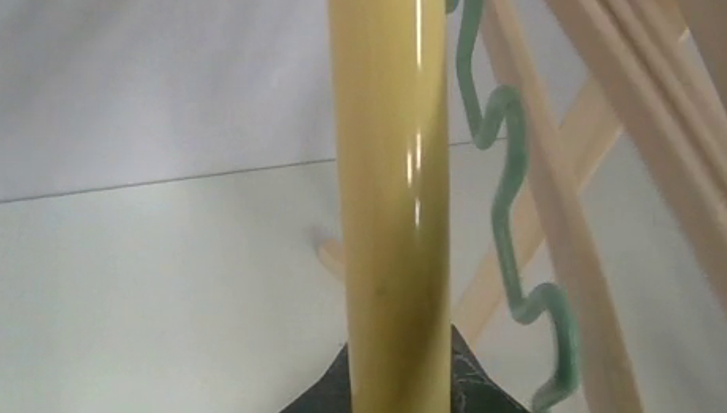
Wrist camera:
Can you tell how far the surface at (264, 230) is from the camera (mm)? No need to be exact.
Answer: roughly 580 millimeters
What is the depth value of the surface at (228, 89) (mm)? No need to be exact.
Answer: roughly 527 millimeters
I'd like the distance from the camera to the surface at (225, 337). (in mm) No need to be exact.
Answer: roughly 523 millimeters
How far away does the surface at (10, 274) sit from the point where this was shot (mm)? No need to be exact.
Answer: roughly 528 millimeters
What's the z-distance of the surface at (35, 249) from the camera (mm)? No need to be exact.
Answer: roughly 542 millimeters
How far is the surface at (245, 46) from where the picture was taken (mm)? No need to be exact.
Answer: roughly 497 millimeters
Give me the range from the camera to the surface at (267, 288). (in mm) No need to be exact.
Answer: roughly 551 millimeters
